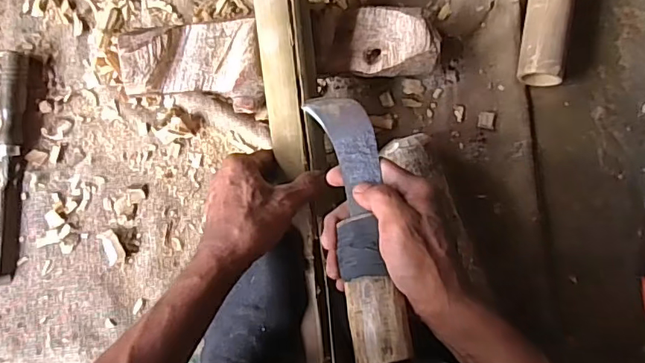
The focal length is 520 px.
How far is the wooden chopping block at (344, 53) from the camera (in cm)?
55.4
